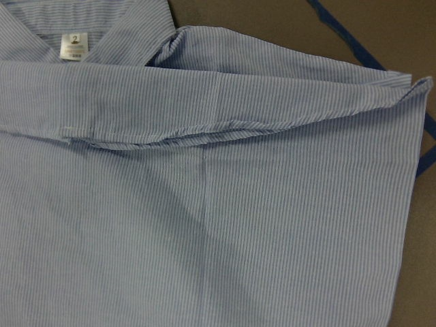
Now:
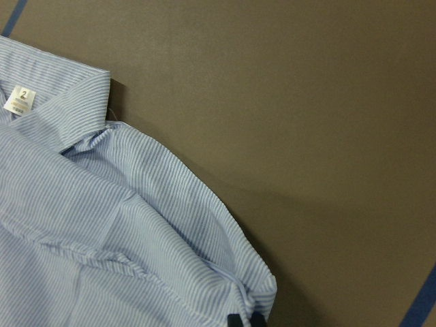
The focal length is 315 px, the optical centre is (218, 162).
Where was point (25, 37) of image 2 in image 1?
out of view
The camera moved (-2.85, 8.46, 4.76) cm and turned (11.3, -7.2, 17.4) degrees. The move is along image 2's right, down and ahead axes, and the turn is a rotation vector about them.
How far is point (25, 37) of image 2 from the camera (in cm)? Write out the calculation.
Match in image 1: out of view, so can't triangulate
Estimated depth ≈ 28.9 cm
